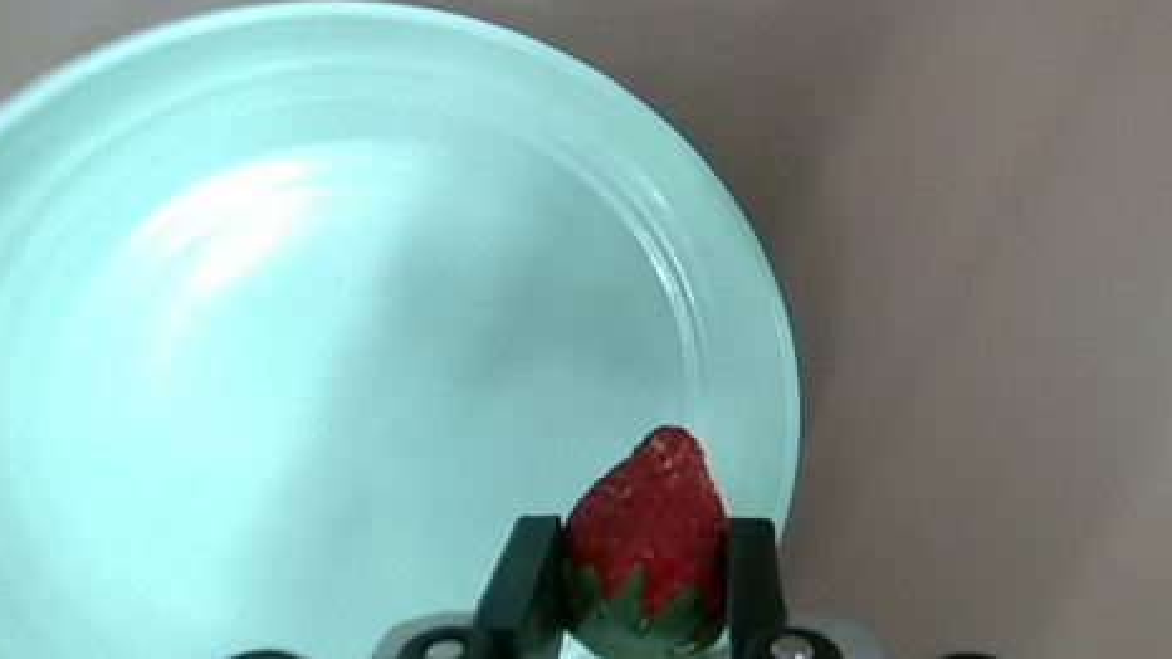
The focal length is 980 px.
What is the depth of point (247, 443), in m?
0.222
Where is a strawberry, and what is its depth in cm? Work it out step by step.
Position in the image: (647, 549)
Endpoints: (565, 552), (726, 542)
Span in pixels = √((726 - 565)² + (552 - 542)²) = 161 px
True span ≈ 2.5 cm
Depth = focal length × true span / span in pixels = 980 × 2.5 / 161 = 15.2 cm
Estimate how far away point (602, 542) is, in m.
0.150
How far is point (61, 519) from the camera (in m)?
0.210
